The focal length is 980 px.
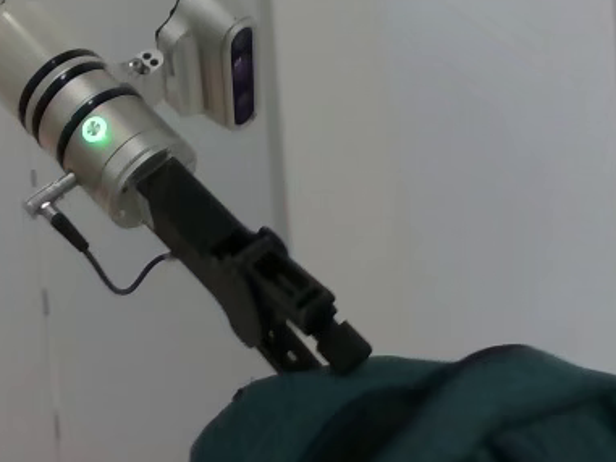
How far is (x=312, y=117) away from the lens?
1.269 m

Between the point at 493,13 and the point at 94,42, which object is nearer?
the point at 493,13

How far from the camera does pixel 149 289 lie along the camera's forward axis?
1385 millimetres

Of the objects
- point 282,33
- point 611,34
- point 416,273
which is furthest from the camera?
point 282,33

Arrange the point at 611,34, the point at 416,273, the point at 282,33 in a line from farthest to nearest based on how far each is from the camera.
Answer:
the point at 282,33 → the point at 416,273 → the point at 611,34

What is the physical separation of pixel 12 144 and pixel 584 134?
0.858m

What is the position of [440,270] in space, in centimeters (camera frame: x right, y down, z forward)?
(13.0, 3.9, 96.9)

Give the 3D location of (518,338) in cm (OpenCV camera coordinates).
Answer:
(18.0, 9.3, 85.4)

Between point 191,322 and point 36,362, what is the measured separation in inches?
8.95

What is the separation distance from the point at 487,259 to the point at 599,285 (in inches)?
6.08

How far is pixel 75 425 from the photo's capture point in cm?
137.5

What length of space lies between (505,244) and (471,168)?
0.083m

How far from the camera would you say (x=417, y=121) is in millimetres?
985

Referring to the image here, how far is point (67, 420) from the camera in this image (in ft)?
4.503

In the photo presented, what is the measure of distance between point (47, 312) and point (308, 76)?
1.608ft

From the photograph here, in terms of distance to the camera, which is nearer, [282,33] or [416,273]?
[416,273]

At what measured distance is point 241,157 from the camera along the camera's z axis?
1403 mm

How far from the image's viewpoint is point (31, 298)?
1.355 meters

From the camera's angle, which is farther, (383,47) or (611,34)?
(383,47)

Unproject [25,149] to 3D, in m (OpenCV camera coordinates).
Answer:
(-0.392, -0.113, 1.345)

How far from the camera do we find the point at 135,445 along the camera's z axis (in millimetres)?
1390

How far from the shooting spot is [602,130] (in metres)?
0.722

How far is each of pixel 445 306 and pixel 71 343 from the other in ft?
2.041
